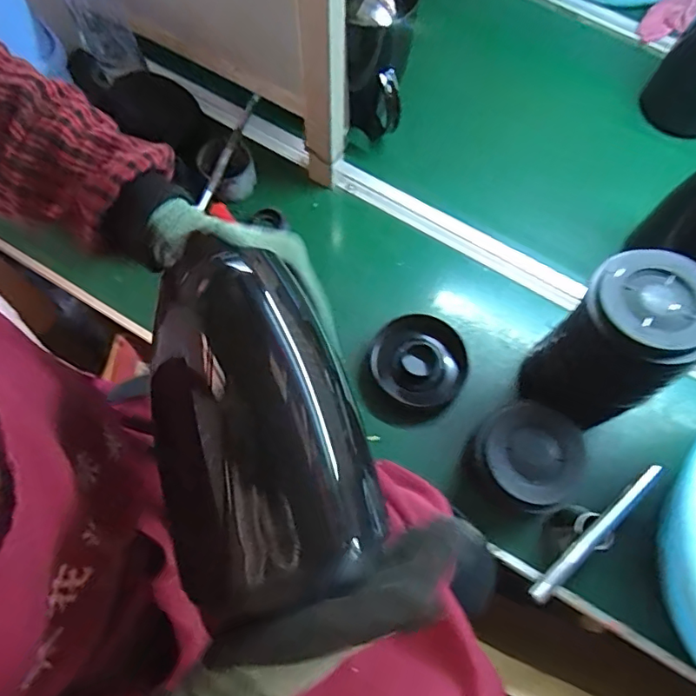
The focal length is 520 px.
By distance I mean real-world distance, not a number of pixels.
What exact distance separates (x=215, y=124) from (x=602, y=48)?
0.666 m

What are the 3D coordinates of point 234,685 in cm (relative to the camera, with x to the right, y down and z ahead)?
(-5.6, 16.7, 25.3)

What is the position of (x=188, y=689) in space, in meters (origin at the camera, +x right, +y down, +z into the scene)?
(-0.082, 0.174, 0.261)

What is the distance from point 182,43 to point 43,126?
0.478m

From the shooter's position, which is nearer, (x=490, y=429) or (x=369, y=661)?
(x=369, y=661)

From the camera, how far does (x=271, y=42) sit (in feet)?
2.089

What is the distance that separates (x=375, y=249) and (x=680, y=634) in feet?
1.862

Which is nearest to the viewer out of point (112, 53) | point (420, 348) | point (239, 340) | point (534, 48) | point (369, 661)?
point (239, 340)

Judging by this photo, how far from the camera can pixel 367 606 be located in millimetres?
254

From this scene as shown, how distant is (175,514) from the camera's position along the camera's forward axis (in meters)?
0.300

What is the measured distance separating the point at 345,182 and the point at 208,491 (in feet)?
1.893

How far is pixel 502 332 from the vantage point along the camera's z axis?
0.676m

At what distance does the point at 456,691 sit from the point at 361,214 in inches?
23.09

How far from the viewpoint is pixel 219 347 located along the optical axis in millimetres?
317

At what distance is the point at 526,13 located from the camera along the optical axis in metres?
0.930

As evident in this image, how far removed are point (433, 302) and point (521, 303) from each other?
123 millimetres

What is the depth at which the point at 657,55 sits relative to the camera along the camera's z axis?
87.1 cm

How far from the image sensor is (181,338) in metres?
0.315

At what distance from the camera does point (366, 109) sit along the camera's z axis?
76.6 centimetres

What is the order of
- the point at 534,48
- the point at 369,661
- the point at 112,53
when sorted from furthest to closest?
the point at 534,48 > the point at 112,53 > the point at 369,661

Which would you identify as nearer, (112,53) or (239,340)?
(239,340)

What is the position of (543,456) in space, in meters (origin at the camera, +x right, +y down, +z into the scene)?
(0.216, 0.120, 0.559)

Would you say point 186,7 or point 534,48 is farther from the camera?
point 534,48
